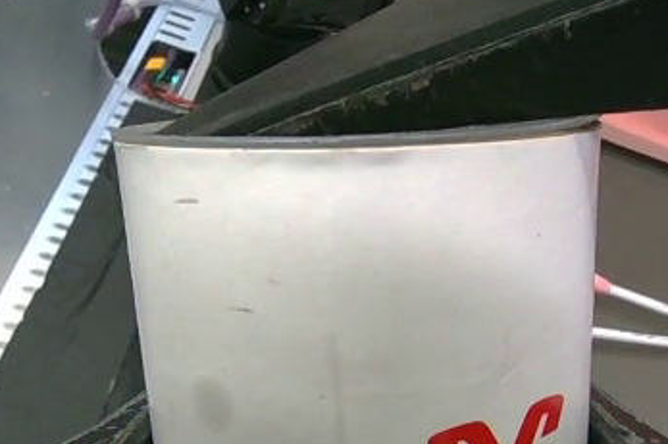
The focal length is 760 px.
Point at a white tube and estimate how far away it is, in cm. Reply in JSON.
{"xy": [362, 306], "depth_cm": 7.6}
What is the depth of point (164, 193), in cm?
8.0
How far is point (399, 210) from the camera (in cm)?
7.4
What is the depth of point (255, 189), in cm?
7.4
